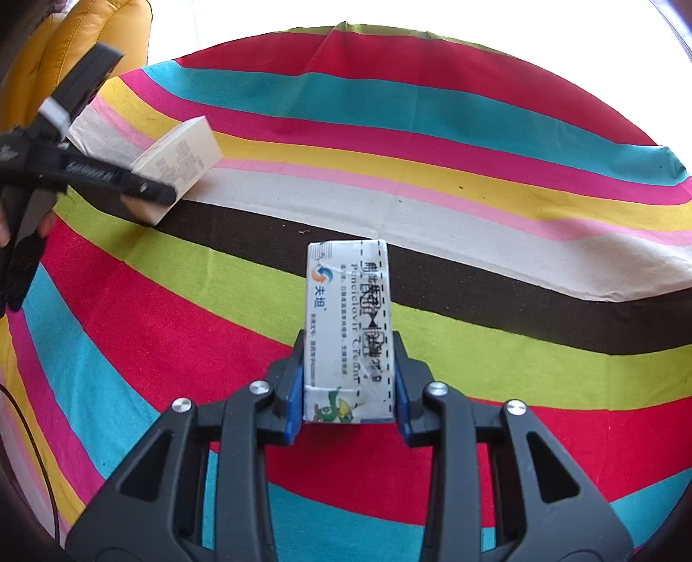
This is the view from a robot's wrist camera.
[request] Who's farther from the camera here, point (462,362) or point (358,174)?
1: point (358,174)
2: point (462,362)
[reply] 1
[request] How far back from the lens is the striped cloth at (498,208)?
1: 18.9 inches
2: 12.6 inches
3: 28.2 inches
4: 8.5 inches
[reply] 4
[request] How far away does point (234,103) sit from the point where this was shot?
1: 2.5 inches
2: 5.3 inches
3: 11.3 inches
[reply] 3
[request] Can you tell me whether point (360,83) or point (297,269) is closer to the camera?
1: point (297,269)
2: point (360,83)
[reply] 1
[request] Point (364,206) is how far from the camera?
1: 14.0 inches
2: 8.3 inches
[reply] 2
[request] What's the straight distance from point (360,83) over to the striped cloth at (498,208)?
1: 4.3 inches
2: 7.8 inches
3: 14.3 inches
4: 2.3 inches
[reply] 2
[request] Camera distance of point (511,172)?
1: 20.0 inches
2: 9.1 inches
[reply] 2
